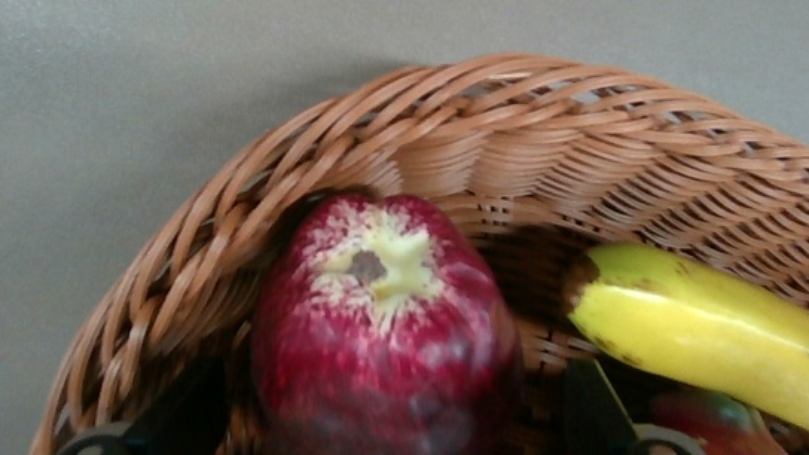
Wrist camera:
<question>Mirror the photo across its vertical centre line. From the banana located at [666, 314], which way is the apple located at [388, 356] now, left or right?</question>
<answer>right</answer>
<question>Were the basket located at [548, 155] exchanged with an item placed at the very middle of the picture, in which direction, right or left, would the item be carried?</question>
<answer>right</answer>
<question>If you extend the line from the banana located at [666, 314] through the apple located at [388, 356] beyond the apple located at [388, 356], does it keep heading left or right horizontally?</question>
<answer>left</answer>
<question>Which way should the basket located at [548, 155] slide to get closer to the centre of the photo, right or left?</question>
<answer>left</answer>
